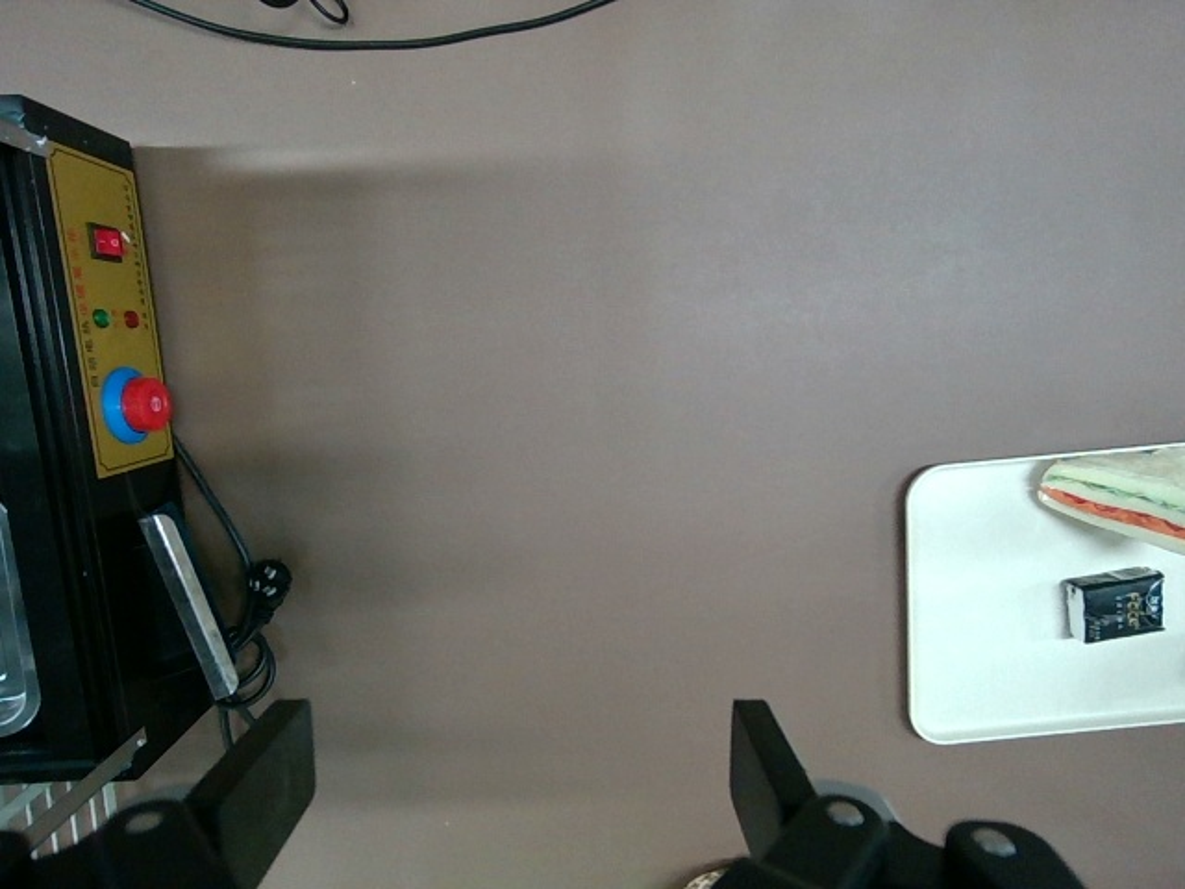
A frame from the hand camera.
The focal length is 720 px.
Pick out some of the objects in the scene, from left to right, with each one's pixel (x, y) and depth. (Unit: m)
white rectangular tray: [991, 652]; 0.636 m
small black box: [1124, 602]; 0.598 m
sandwich: [1137, 495]; 0.527 m

